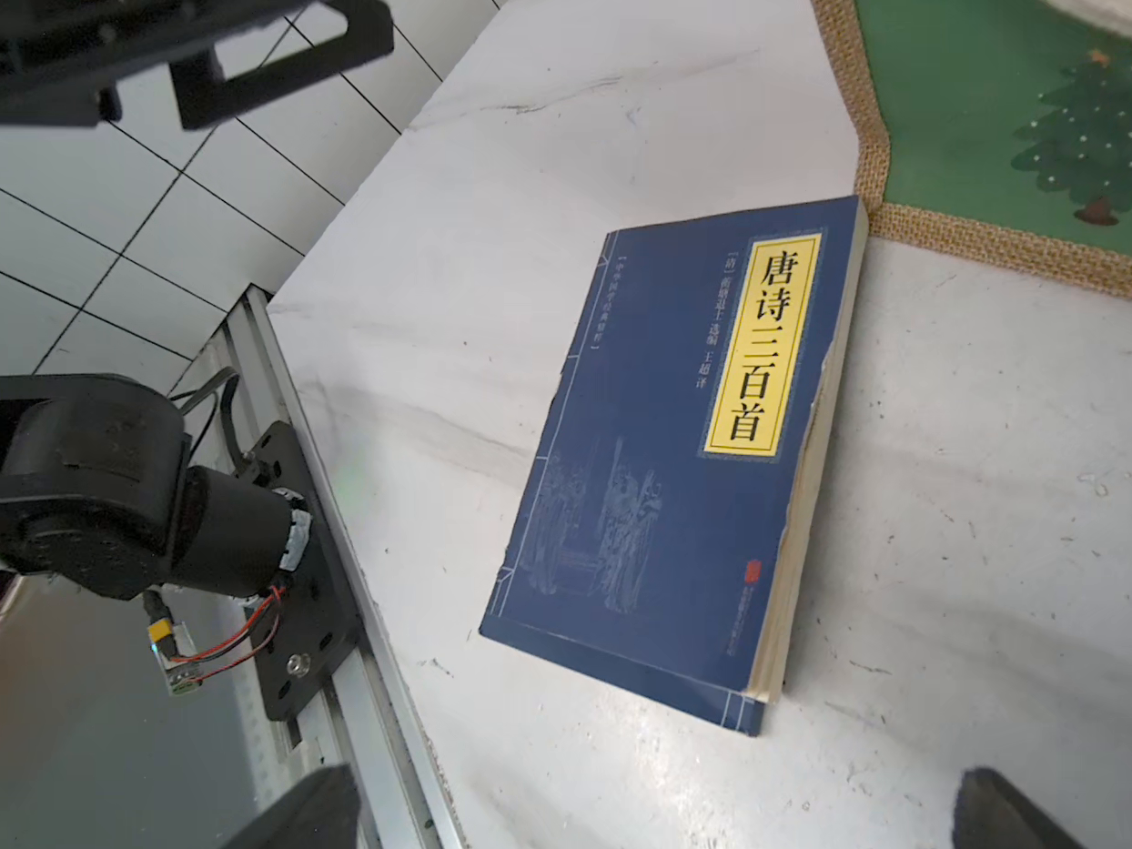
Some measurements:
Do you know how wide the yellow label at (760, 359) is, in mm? I'd put it at 28 millimetres.
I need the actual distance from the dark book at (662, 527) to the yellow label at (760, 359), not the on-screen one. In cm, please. My estimate is 7.2 centimetres.
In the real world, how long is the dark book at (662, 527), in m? Around 0.194 metres, longest side.
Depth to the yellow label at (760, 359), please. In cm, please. Maybe 24.0 centimetres.
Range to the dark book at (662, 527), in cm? Around 23.6 centimetres.
